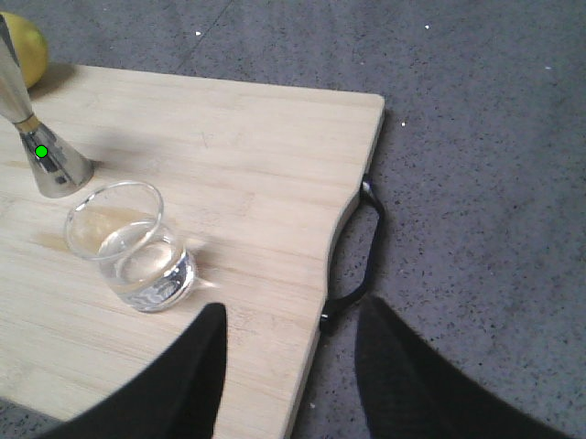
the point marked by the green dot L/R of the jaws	left
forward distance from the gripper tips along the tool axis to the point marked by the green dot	195 mm
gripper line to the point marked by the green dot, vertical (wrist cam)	up by 3 mm
